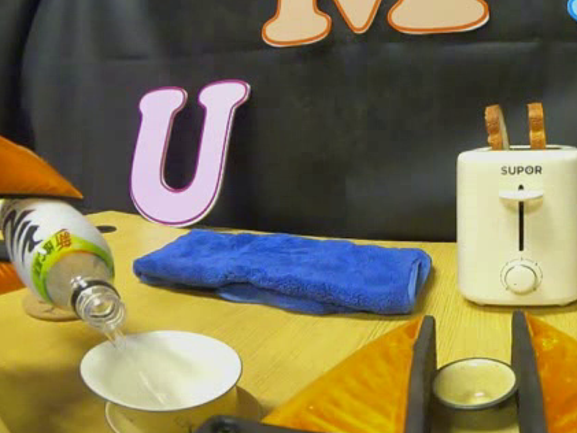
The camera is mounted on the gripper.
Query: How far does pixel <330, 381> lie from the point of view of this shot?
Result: 115 millimeters
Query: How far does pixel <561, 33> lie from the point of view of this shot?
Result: 469 millimeters
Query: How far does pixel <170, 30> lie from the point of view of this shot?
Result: 844 millimeters
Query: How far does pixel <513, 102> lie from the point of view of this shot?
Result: 543 millimeters
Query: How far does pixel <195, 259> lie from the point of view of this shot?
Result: 529 millimeters
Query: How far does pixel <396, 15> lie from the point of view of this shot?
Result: 579 millimeters
